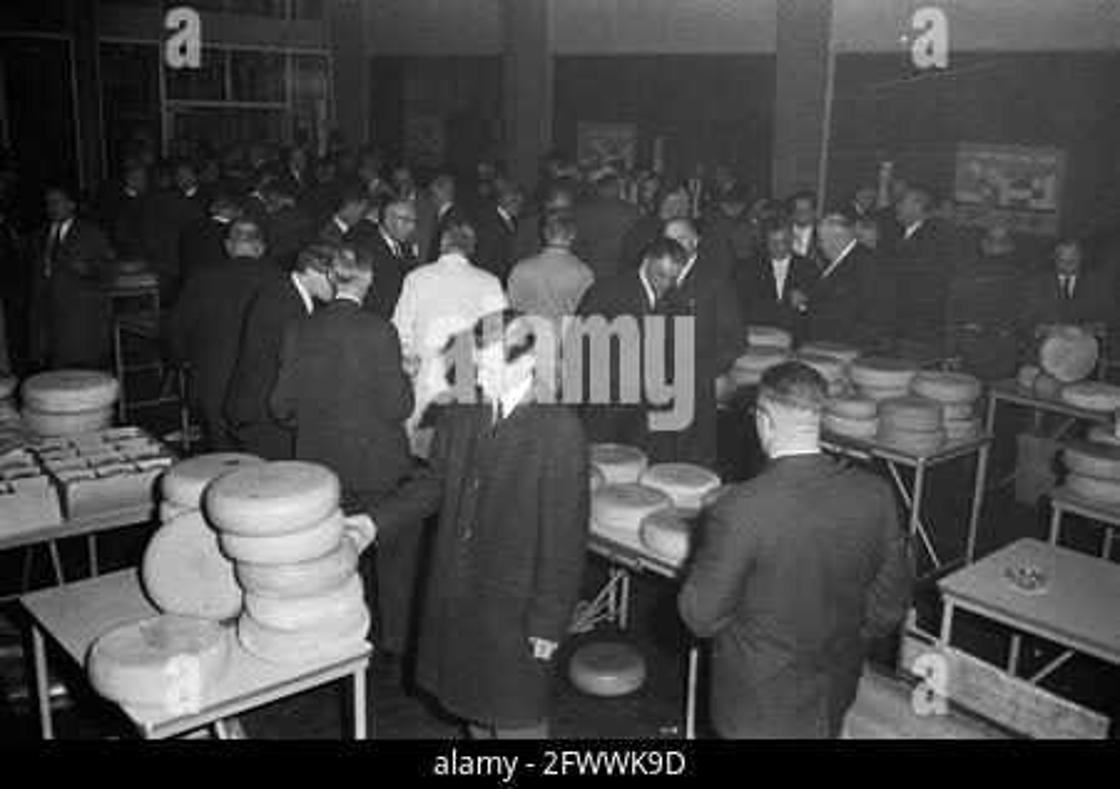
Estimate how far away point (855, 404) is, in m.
5.895
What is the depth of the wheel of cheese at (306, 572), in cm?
331.4
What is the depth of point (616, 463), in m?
4.809
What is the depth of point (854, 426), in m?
5.875
